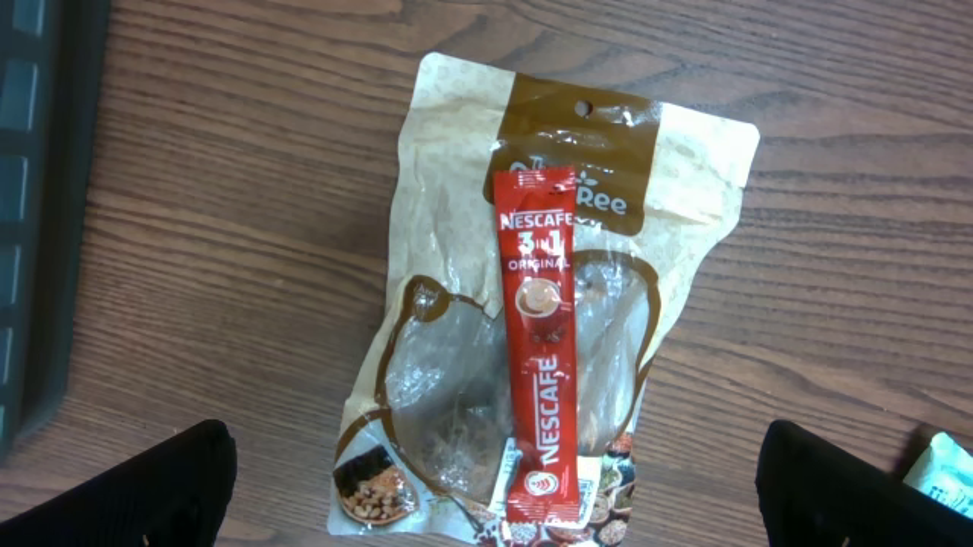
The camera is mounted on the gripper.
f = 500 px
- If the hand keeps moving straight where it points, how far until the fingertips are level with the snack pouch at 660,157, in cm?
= 14.8
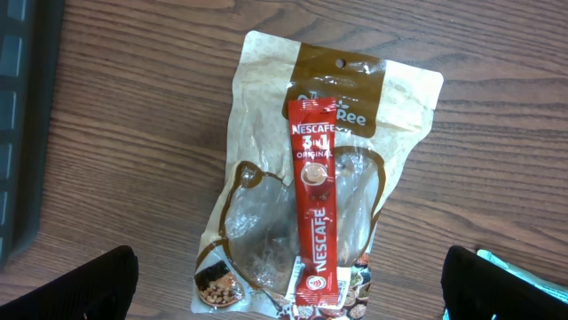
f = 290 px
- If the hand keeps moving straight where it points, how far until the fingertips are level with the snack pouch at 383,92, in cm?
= 14.7
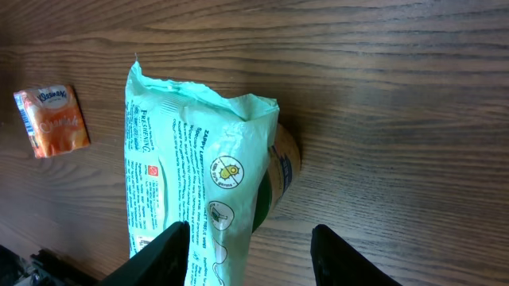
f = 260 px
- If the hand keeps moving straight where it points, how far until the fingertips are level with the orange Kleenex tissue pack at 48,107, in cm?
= 20.0
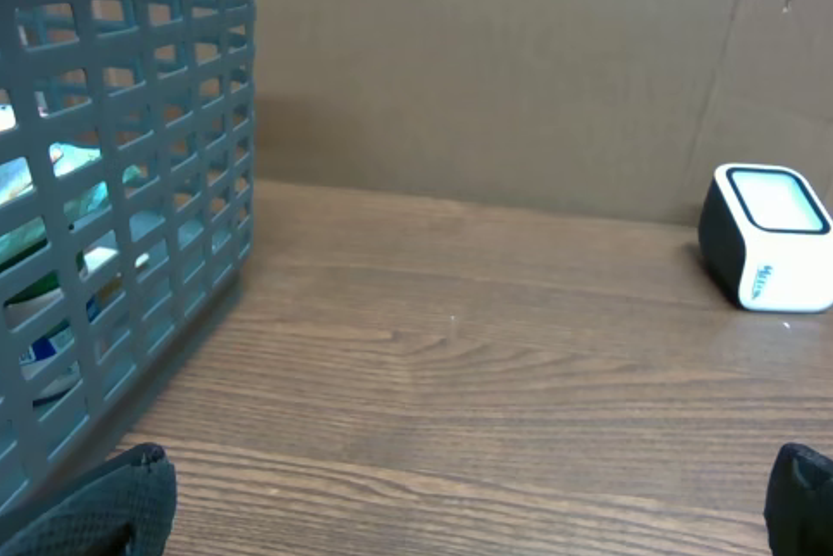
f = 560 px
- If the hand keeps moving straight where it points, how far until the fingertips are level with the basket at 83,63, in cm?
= 15.0
